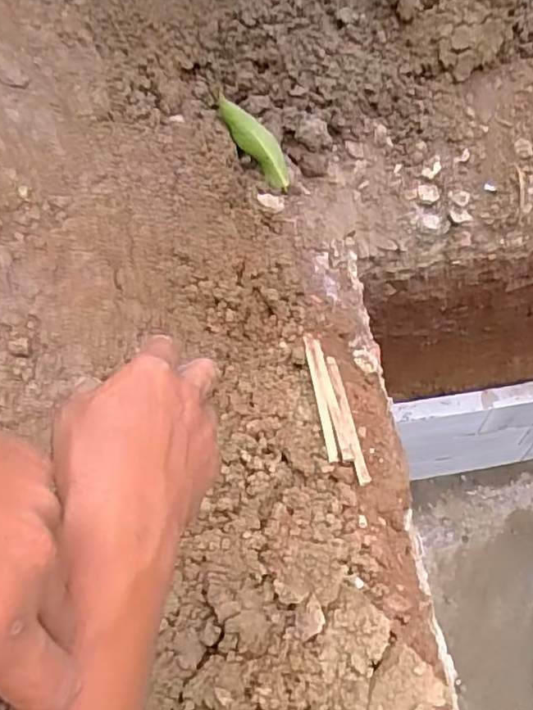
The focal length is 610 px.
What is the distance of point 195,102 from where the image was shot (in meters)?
1.206

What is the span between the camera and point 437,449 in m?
2.136

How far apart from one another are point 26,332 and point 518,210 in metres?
1.091

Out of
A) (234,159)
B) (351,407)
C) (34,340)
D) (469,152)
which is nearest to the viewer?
(34,340)

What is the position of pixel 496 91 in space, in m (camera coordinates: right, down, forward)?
(0.506, -0.576, 1.349)

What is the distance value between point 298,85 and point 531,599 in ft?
6.351

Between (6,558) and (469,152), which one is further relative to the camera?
(469,152)

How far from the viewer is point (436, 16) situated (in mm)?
1281

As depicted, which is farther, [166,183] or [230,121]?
[230,121]

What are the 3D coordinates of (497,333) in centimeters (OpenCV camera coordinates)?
(66.5, -6.1, 171.7)

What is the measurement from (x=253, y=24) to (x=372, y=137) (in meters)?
0.321

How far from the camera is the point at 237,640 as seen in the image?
66.5 centimetres

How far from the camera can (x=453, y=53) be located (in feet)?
4.310

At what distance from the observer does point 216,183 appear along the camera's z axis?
3.736 feet

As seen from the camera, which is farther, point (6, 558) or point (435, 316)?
point (435, 316)

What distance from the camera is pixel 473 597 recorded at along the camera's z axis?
216.4 centimetres

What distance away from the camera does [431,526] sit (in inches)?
89.87

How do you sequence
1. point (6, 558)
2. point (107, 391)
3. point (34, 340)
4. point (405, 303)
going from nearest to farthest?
point (6, 558)
point (107, 391)
point (34, 340)
point (405, 303)

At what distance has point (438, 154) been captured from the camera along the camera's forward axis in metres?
1.346

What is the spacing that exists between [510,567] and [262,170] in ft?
5.904

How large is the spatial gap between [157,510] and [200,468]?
4.8 centimetres

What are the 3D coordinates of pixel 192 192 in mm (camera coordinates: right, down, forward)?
(-121, -269, 1064)

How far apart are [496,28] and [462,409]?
1.103 meters
